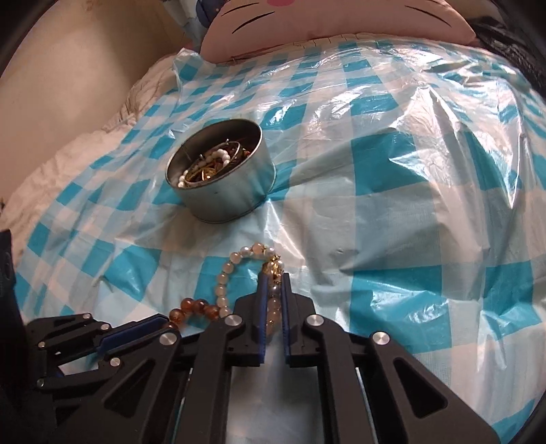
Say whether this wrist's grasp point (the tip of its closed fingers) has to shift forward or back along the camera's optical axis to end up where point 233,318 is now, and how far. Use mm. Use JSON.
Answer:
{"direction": "back", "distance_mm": 50}

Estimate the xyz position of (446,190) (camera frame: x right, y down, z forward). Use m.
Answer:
(0.114, -0.025, 0.103)

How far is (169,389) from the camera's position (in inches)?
1.84

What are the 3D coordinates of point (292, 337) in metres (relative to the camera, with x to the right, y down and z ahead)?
(0.007, 0.042, 0.073)

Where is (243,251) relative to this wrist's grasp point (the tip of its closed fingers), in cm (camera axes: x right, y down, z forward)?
(-2.2, -2.1, 1.4)

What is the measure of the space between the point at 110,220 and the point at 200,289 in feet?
0.737

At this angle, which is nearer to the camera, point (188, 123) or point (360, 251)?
point (360, 251)

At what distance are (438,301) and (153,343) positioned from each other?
13.4 cm

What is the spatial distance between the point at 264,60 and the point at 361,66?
0.403m

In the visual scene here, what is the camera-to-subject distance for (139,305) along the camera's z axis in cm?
14.3

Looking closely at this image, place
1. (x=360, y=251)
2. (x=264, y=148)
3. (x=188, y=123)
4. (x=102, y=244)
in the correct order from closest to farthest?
(x=360, y=251)
(x=264, y=148)
(x=102, y=244)
(x=188, y=123)

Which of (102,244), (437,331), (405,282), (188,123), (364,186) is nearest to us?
(437,331)

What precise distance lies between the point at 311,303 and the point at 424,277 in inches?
2.66

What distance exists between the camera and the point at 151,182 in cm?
24.6

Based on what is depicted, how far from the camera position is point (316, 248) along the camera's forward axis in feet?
0.443

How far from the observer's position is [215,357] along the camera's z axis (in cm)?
5.8

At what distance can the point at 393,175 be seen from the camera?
12.9cm

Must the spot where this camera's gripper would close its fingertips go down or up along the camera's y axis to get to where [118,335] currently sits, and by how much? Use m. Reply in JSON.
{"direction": "down", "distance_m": 0.028}

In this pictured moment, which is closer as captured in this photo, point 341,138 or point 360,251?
point 360,251

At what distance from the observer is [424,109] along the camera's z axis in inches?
5.47

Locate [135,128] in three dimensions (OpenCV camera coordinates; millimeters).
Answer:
(-360, -261, 413)

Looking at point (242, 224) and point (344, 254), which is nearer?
point (344, 254)

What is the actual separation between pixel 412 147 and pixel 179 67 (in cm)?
72.4

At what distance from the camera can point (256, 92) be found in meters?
0.341

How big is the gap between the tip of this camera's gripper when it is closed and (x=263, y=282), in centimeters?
2.3

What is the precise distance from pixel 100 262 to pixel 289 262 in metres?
0.241

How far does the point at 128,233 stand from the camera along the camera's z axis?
0.205 metres
